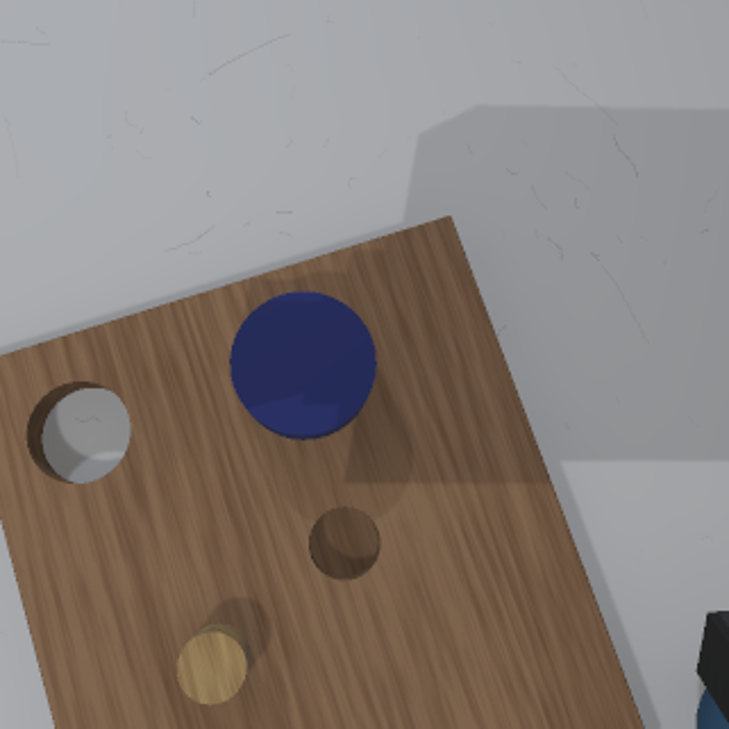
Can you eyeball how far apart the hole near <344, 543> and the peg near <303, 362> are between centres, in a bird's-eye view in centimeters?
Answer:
5
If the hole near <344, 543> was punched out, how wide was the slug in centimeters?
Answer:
2
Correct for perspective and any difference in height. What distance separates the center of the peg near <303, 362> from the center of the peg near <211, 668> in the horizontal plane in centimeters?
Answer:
7
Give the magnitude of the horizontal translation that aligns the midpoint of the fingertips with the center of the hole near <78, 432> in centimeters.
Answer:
7
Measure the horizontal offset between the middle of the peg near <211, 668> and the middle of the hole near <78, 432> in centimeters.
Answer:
7
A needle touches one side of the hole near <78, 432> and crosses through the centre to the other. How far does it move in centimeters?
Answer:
3
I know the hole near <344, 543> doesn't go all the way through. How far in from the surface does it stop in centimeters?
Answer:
1
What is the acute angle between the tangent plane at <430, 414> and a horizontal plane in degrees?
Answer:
0
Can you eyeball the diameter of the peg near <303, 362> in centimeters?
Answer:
4
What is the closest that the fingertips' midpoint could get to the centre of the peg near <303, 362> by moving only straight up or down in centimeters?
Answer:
5
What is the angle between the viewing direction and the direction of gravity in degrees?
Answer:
11
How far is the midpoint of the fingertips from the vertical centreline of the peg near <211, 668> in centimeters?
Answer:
3
